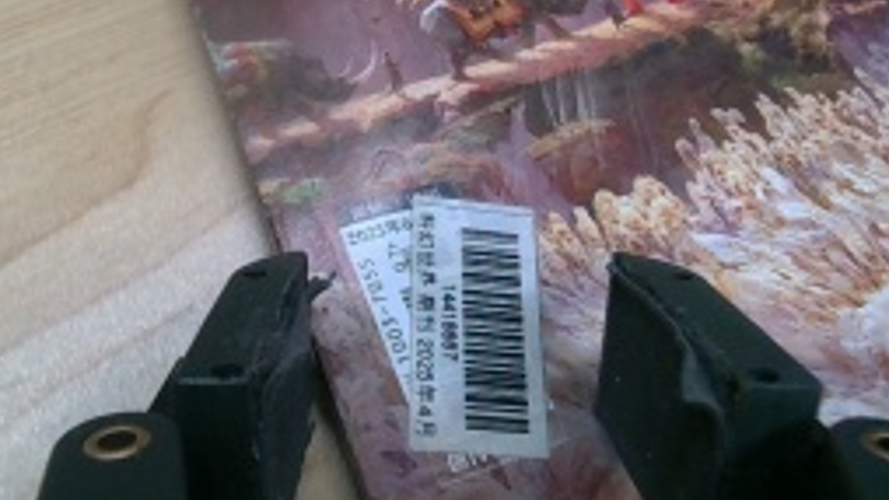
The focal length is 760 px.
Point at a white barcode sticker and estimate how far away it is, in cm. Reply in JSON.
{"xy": [474, 386], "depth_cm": 9.5}
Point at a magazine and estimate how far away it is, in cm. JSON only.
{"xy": [579, 57], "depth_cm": 12.8}
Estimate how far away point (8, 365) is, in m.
0.105
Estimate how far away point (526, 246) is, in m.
0.104
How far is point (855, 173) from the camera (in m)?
0.126
